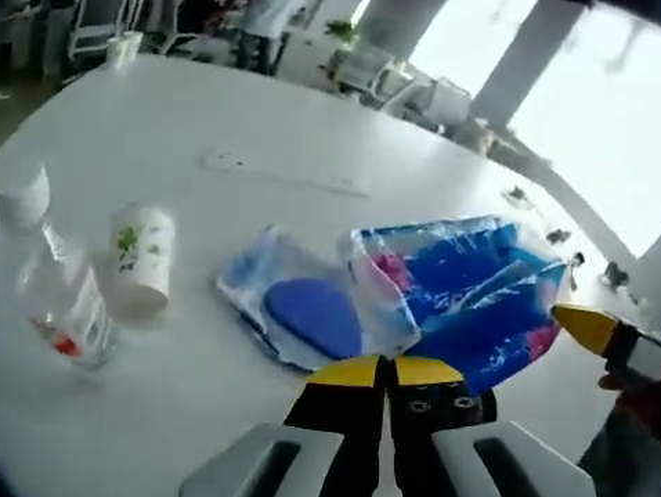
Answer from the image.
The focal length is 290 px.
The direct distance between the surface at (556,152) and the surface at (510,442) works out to 104 inches.
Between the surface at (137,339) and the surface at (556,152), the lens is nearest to the surface at (137,339).
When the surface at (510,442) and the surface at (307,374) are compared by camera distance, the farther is the surface at (307,374).
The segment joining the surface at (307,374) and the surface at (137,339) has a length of 6 inches.
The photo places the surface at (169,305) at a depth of 10 inches.
